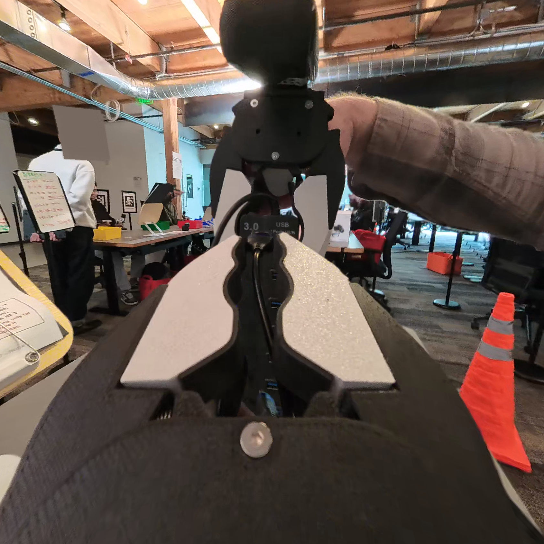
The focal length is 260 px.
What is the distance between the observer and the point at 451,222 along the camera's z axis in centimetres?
29.7

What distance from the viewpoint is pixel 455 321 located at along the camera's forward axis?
2.58 m

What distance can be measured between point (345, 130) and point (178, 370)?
0.814 ft

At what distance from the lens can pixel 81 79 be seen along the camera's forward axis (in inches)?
168.79

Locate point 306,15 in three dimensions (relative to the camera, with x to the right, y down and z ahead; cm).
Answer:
(1.4, -10.5, 10.2)

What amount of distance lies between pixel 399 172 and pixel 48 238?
1799 mm

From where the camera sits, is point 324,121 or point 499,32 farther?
point 499,32

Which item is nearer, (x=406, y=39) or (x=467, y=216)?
(x=467, y=216)

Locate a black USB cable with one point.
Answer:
[260, 288]

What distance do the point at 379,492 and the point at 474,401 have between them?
1617 mm

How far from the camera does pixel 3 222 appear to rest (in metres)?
1.11

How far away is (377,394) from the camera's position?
0.06 m

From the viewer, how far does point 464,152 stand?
0.812 ft

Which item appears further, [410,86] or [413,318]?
[410,86]

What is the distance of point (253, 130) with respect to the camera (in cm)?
18.8

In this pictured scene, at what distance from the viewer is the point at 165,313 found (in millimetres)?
80

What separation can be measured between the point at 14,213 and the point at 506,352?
11.839ft

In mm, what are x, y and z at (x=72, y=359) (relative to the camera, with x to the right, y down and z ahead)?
(-1379, 598, 1738)
